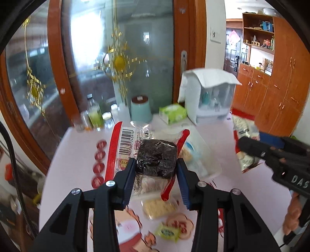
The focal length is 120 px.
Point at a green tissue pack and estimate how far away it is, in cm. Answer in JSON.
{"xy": [172, 113], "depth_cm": 62.2}
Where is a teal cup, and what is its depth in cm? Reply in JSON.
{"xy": [140, 109], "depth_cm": 59.3}
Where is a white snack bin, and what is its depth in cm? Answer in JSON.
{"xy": [205, 155], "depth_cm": 41.6}
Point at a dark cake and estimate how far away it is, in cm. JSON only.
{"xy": [155, 155], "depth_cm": 11.8}
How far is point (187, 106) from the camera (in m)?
0.642
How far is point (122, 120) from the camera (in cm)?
62.5
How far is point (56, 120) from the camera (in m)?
1.321
